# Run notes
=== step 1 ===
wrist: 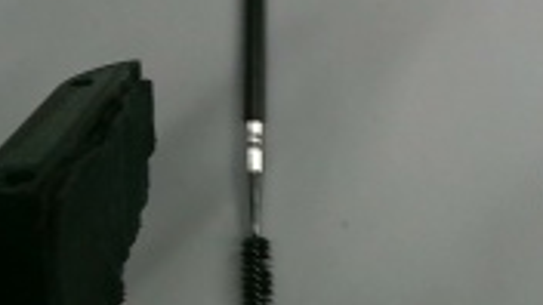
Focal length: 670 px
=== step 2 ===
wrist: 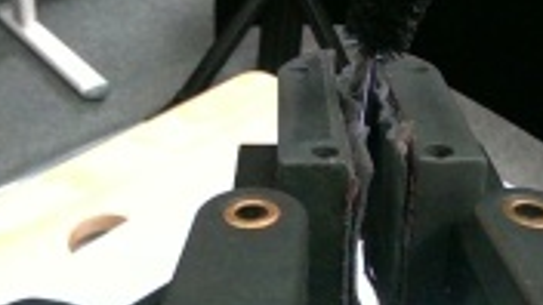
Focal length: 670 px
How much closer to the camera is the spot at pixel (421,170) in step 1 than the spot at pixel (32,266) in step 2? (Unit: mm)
267 mm.

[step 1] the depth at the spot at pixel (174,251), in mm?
~182 mm.

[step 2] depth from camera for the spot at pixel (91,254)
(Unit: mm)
~446 mm.

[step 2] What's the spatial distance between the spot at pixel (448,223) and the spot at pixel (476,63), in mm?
~1288 mm.

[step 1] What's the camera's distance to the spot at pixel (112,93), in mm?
~94 mm.

